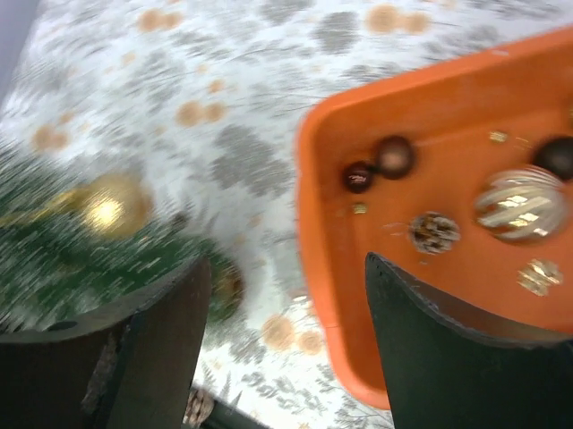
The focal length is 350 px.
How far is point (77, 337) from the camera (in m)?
0.062
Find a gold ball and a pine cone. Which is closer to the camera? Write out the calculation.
Gold ball: pixel (522, 206), depth ≈ 30.2 cm
Pine cone: pixel (434, 232), depth ≈ 34.9 cm
Depths: 30.2 < 34.9
Answer: gold ball
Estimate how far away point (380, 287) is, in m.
0.127
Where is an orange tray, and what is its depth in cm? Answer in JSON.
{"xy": [512, 89], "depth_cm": 32.9}
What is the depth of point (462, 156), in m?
0.384
